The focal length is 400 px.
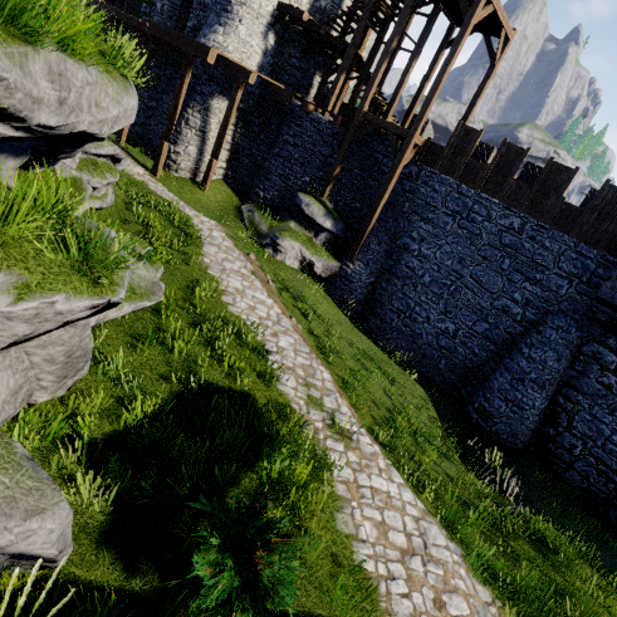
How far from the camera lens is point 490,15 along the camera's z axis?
1511 cm

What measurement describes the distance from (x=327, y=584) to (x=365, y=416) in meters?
4.96

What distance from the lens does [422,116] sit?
50.5ft

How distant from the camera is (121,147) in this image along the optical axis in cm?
1965

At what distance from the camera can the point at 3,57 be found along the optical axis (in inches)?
173

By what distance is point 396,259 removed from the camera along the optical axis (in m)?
18.1

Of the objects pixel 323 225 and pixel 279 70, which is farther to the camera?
pixel 279 70

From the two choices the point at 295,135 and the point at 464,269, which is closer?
the point at 464,269

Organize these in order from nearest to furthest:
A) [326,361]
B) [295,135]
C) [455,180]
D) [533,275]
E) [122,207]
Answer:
1. [326,361]
2. [122,207]
3. [533,275]
4. [455,180]
5. [295,135]

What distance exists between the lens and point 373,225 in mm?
17989

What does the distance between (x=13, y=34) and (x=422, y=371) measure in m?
16.7

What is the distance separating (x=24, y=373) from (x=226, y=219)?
47.7 feet

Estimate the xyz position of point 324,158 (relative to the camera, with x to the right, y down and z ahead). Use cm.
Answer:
(82, -729, 1897)

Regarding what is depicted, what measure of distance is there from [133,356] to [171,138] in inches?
611

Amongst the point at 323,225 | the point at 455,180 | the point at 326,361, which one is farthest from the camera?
the point at 323,225

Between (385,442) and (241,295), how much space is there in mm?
5313

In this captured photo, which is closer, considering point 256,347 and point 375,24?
point 256,347

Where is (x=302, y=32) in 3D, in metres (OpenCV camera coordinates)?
(-0.33, -14.98, 20.68)

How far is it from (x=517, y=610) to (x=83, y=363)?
754 centimetres

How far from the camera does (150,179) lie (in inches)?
711

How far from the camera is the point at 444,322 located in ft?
55.5

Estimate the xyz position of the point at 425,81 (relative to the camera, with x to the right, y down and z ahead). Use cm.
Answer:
(592, -1154, 1901)

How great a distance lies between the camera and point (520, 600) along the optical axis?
6.35 metres
